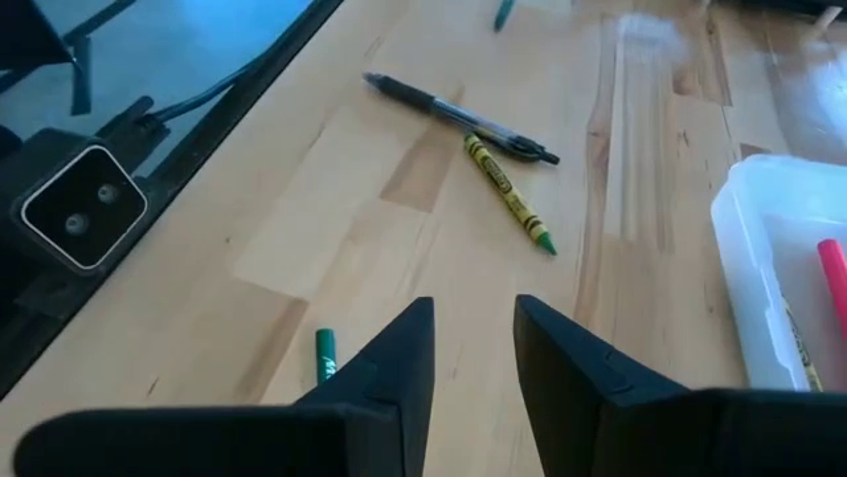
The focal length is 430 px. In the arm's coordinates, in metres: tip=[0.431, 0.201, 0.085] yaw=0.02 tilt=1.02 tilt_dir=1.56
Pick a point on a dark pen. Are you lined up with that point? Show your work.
Dark pen: at (527, 151)
Going straight down, the gripper lands at: (446, 412)
Offset right in the image: about 0.052 m
Offset up in the image: about 0.149 m
Image right, in the arm's axes = (cos(yaw), sin(yaw)) = (cos(0.02), sin(0.02)) = (1.000, 0.020)
Image up, in the arm's axes = (-sin(yaw), cos(yaw)) = (-0.020, 1.000)
Move = offset right * image right + offset up * image up = 0.052 * (1.000, 0.020) + 0.149 * (-0.020, 1.000) = (0.049, 0.150) m
Target = tip + move = (0.431, 0.201) + (0.049, 0.150) = (0.480, 0.351) m
Length of the move = sqrt(0.049^2 + 0.150^2) = 0.158 m
Lined up (within 0.02 m)? 0.158 >= 0.02, so no
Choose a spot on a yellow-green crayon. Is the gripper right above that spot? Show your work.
Yellow-green crayon: at (524, 213)
Going straight down, the gripper lands at: (446, 412)
Offset right in the image: about 0.044 m
Offset up in the image: about 0.100 m
Image right, in the arm's axes = (cos(yaw), sin(yaw)) = (cos(0.02), sin(0.02)) = (1.000, 0.020)
Image up, in the arm's axes = (-sin(yaw), cos(yaw)) = (-0.020, 1.000)
Move = offset right * image right + offset up * image up = 0.044 * (1.000, 0.020) + 0.100 * (-0.020, 1.000) = (0.042, 0.101) m
Target = tip + move = (0.431, 0.201) + (0.042, 0.101) = (0.473, 0.302) m
Length of the move = sqrt(0.042^2 + 0.101^2) = 0.109 m
Lined up (within 0.02 m)? 0.109 >= 0.02, so no
